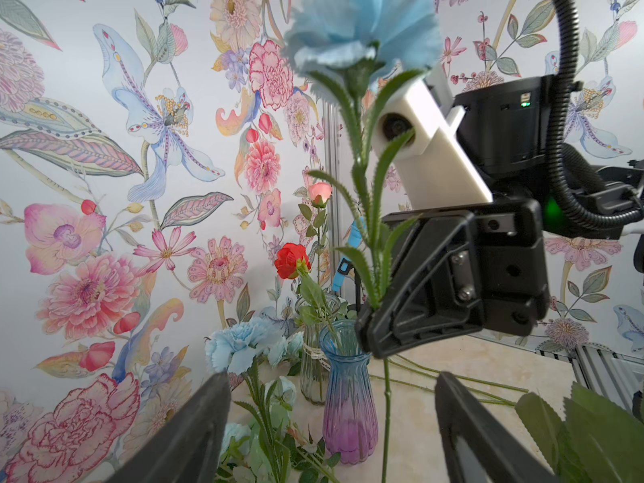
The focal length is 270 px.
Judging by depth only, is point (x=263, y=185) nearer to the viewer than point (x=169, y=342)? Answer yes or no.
No.
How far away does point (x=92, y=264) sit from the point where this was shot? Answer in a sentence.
Point (x=92, y=264) has a depth from the camera of 16.1 inches.
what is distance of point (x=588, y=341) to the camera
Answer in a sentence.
Relative to the camera, point (x=588, y=341) sits at a depth of 27.6 inches.
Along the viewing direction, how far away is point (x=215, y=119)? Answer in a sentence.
The range from the camera to point (x=215, y=119) is 21.8 inches.
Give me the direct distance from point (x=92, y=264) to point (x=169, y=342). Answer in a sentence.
distance from point (x=92, y=264) to point (x=169, y=342) is roughly 7.5 inches
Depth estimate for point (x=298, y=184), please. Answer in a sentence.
Looking through the camera, point (x=298, y=184) is about 31.9 inches away.
